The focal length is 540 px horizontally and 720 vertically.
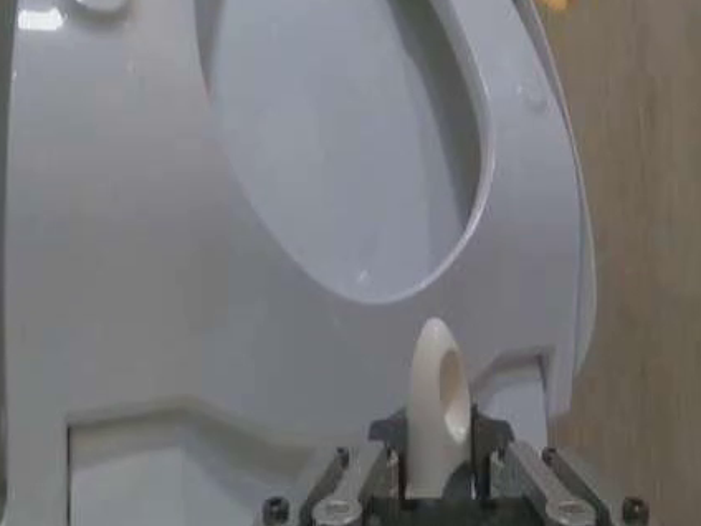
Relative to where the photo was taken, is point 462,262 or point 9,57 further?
point 462,262

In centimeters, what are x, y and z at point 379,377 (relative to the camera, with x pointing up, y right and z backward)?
(-5.3, 1.8, -33.1)

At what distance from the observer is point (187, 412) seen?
292mm

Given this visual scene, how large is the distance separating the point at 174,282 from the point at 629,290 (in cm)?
62.1

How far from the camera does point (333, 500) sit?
0.130 meters

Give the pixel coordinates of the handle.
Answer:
[438,422]

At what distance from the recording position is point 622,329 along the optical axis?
697 mm

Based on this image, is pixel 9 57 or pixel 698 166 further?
pixel 698 166

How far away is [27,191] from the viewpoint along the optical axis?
0.256 meters

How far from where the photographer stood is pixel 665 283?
2.110 feet

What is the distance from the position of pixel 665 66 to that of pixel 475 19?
0.385 metres

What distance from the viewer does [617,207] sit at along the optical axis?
27.87 inches

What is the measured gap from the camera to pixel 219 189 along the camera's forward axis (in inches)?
11.44

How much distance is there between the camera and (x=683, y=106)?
24.64 inches

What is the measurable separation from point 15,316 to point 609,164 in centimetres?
70.6

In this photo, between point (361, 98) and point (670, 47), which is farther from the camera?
point (670, 47)

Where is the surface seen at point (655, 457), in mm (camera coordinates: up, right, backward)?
(-189, 394, -647)

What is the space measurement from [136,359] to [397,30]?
298 mm
